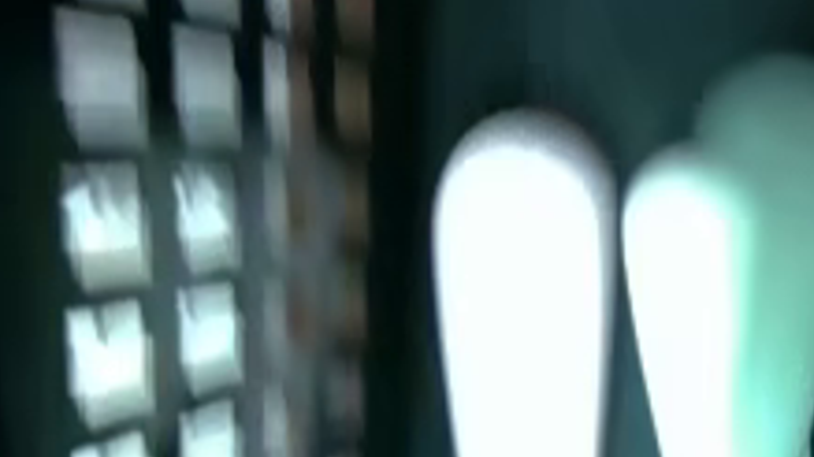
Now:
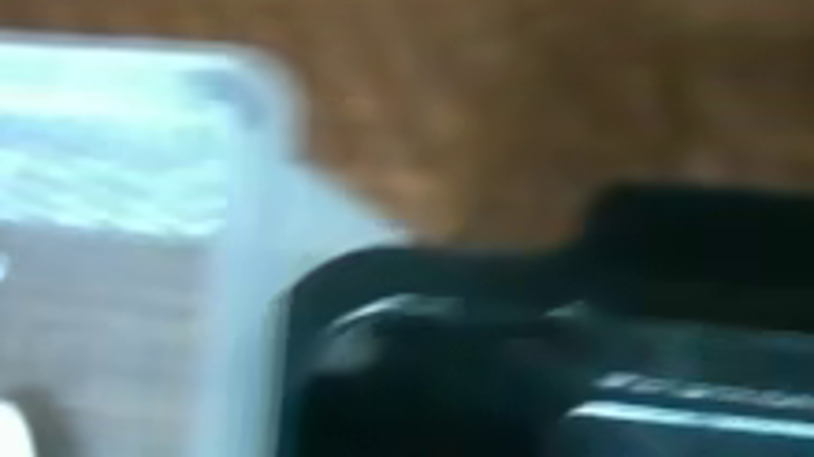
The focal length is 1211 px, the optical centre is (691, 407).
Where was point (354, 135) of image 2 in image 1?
out of view
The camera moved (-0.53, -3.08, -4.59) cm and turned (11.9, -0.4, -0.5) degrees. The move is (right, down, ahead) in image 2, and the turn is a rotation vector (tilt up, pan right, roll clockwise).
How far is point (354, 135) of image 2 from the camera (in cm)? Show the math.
In image 1: out of view, so can't triangulate
Depth ≈ 22.2 cm
